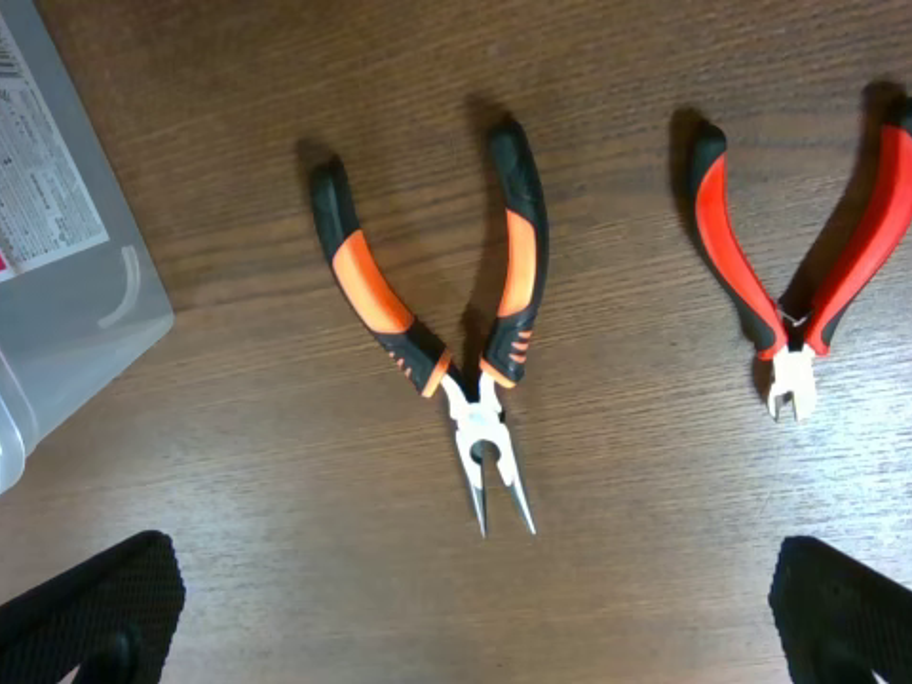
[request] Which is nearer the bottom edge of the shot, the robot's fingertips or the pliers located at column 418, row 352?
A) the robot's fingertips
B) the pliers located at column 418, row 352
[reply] A
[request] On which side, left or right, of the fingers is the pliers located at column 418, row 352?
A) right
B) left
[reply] B
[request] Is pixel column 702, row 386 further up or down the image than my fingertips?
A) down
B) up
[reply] B
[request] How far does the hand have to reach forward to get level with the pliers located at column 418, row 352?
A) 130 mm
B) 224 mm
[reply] A
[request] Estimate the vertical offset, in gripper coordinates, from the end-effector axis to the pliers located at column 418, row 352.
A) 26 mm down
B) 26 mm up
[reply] A
